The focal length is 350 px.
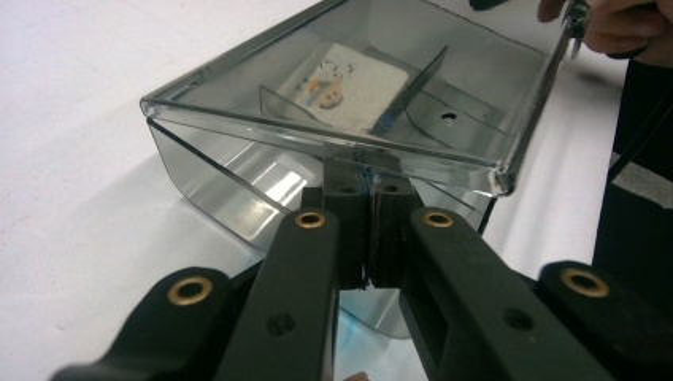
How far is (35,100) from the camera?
0.589 feet

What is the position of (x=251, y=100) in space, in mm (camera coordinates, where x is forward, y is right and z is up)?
(173, -43, 45)

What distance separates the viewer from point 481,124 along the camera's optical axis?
0.224 m

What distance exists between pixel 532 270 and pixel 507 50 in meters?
0.133

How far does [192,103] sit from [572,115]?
25.9 cm

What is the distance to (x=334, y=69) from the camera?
0.626 feet

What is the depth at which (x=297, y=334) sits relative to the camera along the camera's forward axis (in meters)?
0.048

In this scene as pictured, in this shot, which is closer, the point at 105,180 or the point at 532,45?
the point at 105,180

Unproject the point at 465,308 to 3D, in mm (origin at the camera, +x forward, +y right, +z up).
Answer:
(52, 20, -18)

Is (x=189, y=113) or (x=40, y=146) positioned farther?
(x=40, y=146)

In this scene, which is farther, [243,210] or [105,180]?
[105,180]

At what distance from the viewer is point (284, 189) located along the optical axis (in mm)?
169

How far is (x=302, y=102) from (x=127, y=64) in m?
0.116

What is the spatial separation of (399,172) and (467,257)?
0.115 feet

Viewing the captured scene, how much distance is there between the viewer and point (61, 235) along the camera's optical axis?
0.140 meters

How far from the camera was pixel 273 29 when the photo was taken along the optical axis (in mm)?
172

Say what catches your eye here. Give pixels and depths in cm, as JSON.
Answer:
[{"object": "card", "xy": [349, 83], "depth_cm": 18.6}]

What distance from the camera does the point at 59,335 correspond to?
0.119m
